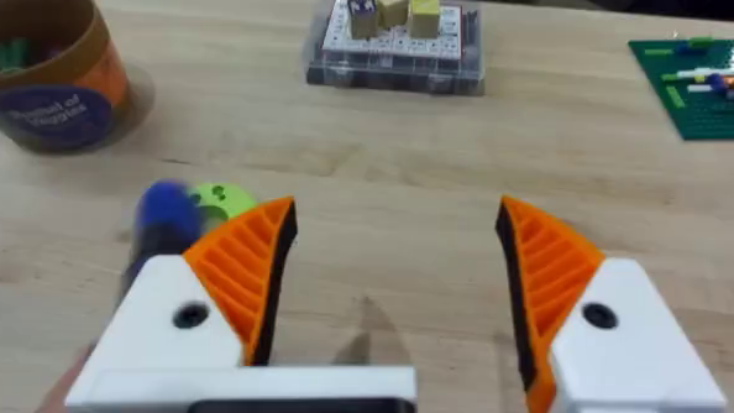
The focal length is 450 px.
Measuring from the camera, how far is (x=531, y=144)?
42.1cm

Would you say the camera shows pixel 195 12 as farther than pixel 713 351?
Yes

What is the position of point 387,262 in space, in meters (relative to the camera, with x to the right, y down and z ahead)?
(0.019, 0.052, 0.418)

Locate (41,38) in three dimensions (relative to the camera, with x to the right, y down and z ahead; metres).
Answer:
(-0.283, -0.146, 0.400)

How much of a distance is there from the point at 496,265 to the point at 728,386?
0.227 metres

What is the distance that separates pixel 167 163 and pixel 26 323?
0.193 metres

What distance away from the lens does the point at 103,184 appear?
440mm

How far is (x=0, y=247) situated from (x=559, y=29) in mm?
573

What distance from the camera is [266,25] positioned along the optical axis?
44.8cm

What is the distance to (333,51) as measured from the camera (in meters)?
0.441

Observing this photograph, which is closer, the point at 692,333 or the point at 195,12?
the point at 692,333

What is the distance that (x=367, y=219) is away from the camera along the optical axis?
42.3 centimetres

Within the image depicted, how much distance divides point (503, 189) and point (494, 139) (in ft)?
0.161

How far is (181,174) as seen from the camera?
43.6 cm

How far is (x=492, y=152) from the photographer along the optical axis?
1.385 ft

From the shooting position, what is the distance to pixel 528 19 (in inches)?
17.04

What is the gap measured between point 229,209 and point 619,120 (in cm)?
37.3

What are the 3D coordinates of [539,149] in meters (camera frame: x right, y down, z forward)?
(0.163, -0.054, 0.420)

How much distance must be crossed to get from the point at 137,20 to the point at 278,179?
219 mm

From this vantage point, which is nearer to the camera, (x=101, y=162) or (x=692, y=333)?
(x=692, y=333)

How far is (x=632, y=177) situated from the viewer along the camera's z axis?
41.2 cm
